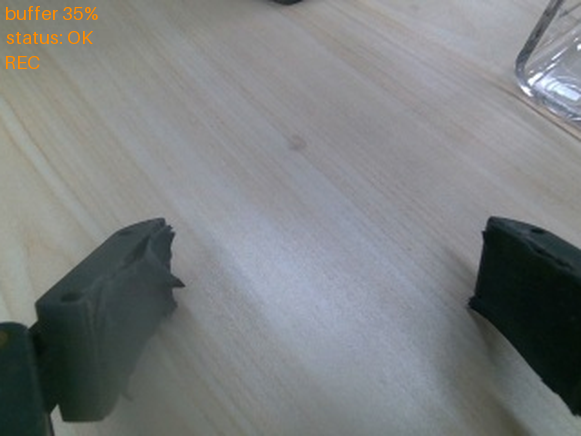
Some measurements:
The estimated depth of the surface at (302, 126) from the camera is 13.0 cm.
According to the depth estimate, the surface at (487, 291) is 9.0 cm from the camera.
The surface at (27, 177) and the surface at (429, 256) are 12.3 cm apart.
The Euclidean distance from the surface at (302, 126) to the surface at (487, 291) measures 7.4 cm.
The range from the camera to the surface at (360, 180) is 12.0 cm.
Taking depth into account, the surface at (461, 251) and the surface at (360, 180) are 3.5 cm apart.
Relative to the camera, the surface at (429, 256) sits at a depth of 10.8 cm.
